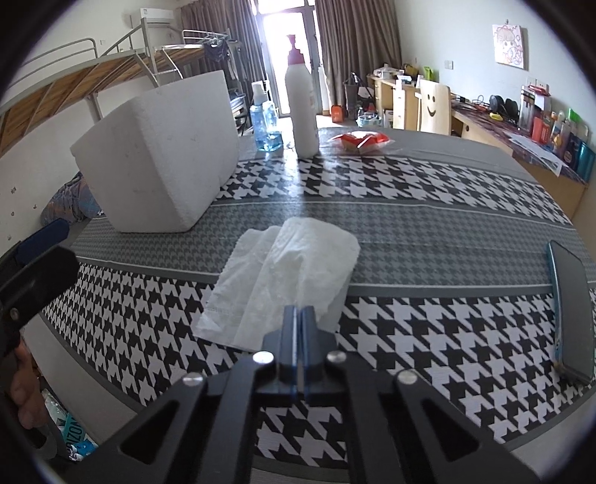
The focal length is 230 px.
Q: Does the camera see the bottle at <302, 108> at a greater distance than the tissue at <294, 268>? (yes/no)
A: yes
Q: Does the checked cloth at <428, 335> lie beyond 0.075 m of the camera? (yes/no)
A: yes
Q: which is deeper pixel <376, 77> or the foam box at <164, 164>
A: pixel <376, 77>
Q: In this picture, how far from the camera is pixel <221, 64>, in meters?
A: approximately 2.545 m
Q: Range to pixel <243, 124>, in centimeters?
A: approximately 297.9 cm
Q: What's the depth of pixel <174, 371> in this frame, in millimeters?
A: approximately 129 mm
